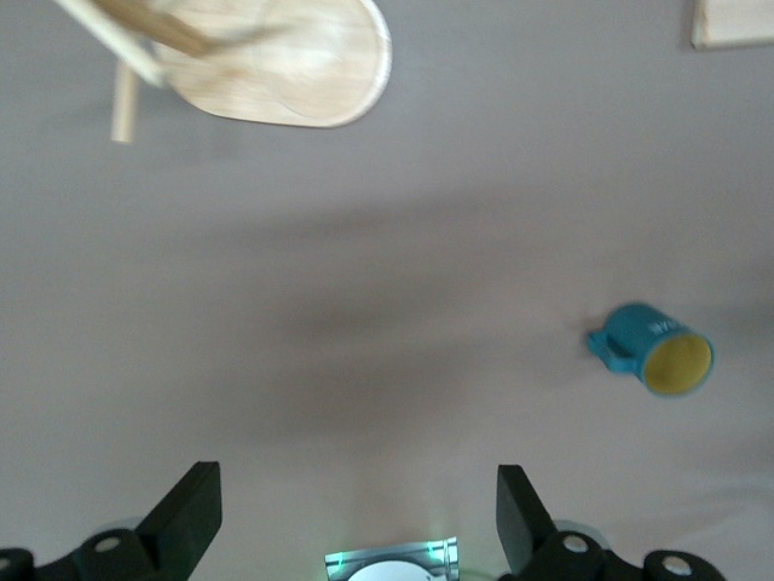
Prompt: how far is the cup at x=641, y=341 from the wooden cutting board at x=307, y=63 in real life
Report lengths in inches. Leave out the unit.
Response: 17.8

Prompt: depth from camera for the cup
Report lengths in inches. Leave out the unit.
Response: 20.1

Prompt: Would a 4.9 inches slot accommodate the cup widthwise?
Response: Yes

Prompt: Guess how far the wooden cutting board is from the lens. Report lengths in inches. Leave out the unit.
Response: 17.8

